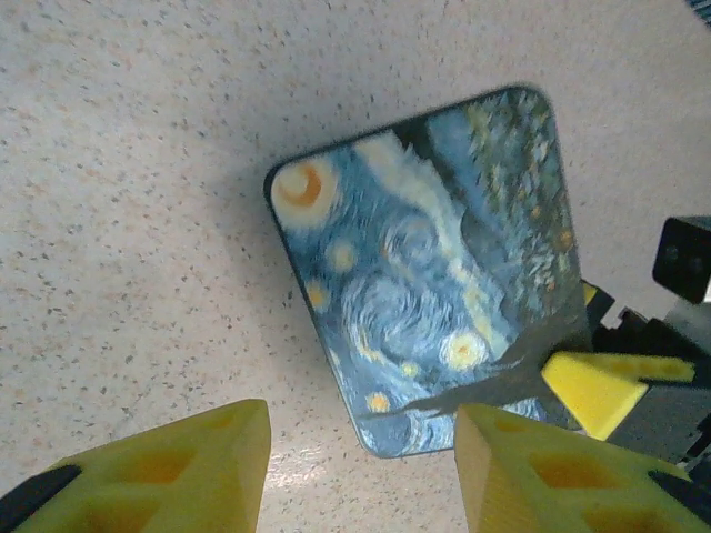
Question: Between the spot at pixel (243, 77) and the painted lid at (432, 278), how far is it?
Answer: Approximately 0.16 meters

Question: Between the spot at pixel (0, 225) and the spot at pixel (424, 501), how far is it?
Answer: Approximately 0.34 meters

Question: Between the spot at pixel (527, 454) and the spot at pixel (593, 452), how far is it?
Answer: Approximately 0.01 meters

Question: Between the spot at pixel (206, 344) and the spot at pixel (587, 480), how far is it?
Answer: Approximately 0.21 meters

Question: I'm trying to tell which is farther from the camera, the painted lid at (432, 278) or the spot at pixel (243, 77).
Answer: The spot at pixel (243, 77)

